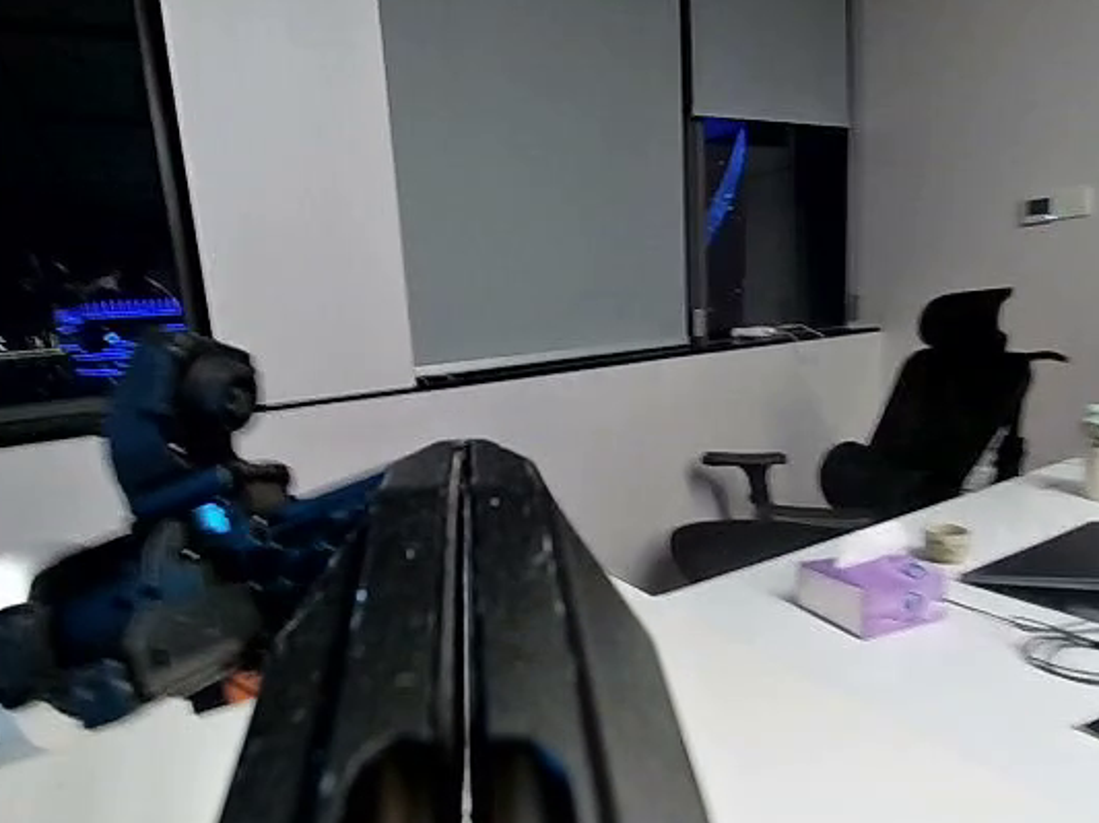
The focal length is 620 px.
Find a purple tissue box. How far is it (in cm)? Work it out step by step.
Position in the image: (879, 597)
Edge pixels: (869, 562), (874, 636)
Span in pixels = √((874 - 869)² + (636 - 562)²) = 74 px
Real span ≈ 7.7 cm
Distance from the camera = focal length · real span / span in pixels = 620 · 7.7 / 74 = 64.5 cm
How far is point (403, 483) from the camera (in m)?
0.08
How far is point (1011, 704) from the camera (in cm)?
54.8
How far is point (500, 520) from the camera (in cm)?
7.3
